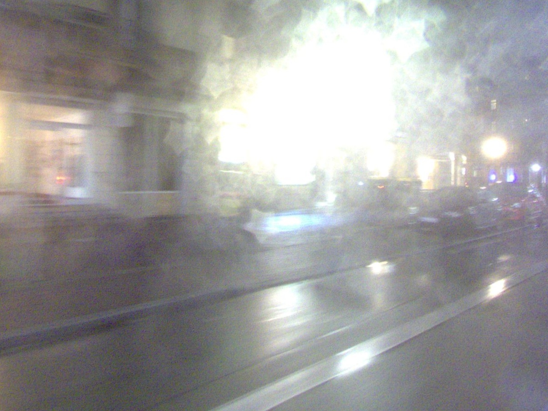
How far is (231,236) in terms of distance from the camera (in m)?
10.3

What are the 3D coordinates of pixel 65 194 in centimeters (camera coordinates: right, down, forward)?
(-576, -26, 1175)

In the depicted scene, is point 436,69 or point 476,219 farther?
point 436,69

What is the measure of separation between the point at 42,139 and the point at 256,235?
10.0 meters

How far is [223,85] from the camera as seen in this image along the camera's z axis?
14.9 m

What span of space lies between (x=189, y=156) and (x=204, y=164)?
592 millimetres

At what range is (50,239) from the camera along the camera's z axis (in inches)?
331

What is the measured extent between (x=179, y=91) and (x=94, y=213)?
4.13m

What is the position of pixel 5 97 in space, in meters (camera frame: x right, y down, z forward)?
(-6.46, -2.48, 9.91)

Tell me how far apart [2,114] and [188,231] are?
5.27 metres

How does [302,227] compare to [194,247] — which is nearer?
[194,247]

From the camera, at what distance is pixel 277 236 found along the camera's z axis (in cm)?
1081

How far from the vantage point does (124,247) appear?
322 inches

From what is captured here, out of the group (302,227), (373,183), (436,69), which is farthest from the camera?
(436,69)

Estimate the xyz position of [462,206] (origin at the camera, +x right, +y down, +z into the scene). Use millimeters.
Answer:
(5324, -6, 13931)

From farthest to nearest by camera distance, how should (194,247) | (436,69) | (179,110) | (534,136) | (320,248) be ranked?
(534,136)
(436,69)
(179,110)
(320,248)
(194,247)

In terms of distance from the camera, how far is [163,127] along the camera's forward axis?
44.8ft

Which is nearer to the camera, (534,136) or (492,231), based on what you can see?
(492,231)

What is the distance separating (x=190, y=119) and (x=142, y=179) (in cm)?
247

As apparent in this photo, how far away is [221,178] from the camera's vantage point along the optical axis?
1173cm

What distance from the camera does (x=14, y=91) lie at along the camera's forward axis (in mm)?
10077

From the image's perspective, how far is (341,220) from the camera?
1464 centimetres

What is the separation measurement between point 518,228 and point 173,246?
12430mm
